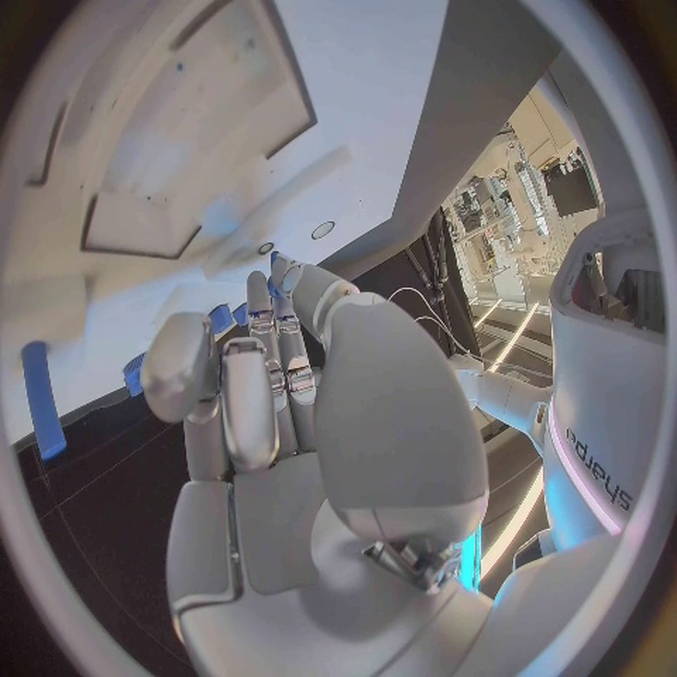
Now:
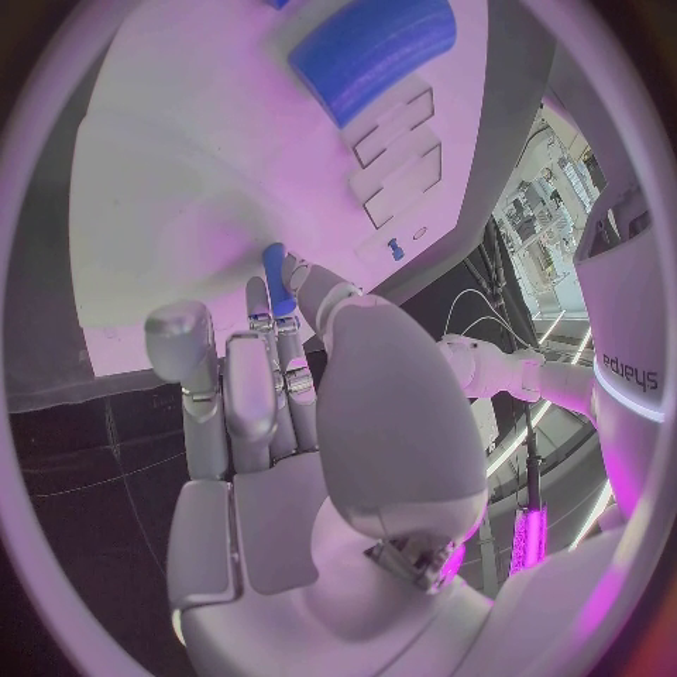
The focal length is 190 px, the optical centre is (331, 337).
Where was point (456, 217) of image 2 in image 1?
[391, 206]
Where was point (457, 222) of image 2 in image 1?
[394, 212]
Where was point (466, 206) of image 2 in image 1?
[407, 192]
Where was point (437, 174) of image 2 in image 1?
[307, 106]
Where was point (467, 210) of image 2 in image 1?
[409, 198]
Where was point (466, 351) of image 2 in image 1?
hidden
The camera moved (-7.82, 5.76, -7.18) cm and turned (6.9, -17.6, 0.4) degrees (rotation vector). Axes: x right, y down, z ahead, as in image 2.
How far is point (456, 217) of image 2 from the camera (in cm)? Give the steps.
Match in image 1: (391, 206)
Lens distortion: too large to triangulate
Depth by eye: about 24.8 cm
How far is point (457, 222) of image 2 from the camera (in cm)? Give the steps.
Match in image 1: (394, 212)
Lens distortion: too large to triangulate
Depth by eye: about 26.2 cm
